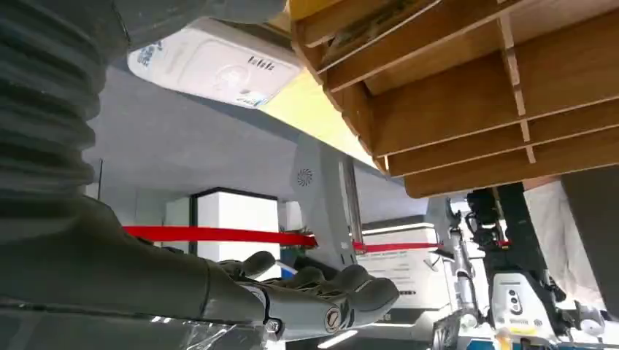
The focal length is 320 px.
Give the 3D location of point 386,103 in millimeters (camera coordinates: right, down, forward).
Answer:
(60, -58, 247)

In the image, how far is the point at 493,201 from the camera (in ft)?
6.08

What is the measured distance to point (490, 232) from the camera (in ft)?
5.99

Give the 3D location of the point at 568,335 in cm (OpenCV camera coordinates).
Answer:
(128.2, 78.2, 154.9)

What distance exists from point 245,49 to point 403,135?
0.428 ft

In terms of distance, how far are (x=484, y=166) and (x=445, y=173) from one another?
0.090 feet

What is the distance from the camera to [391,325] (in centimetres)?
790.6

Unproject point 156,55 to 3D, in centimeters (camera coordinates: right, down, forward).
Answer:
(-11.1, -8.8, 22.6)

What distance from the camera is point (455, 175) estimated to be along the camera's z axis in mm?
243

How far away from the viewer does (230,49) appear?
0.23 m

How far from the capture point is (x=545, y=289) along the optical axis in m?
1.59

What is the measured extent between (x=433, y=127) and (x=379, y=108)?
4.9 centimetres

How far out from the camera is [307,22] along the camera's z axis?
181 millimetres

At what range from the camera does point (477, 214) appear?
190.3cm

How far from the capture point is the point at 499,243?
1775 millimetres

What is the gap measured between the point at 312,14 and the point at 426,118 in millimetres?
104
